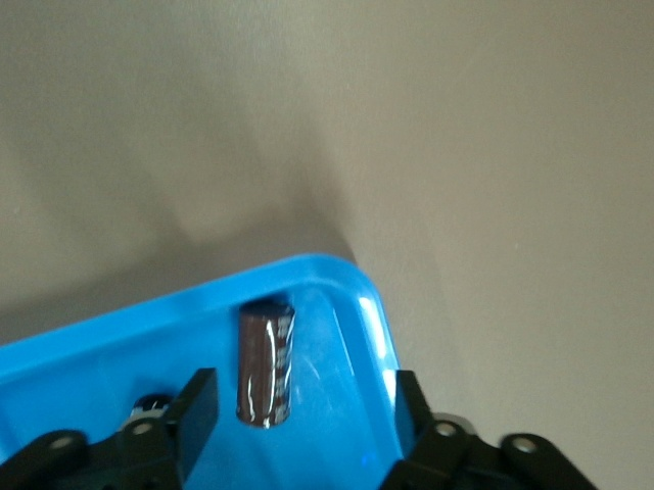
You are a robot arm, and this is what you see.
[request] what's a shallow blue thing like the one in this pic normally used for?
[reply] holding or carrying small items
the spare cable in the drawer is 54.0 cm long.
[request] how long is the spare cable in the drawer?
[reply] 54.0 cm
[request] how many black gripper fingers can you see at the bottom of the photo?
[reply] there are two black gripper fingers.
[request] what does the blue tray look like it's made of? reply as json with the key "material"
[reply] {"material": "plastic"}
[request] Need depth of the electrolytic capacitor at (266, 362) from the camera.
[reply] I'd estimate 198 millimeters.
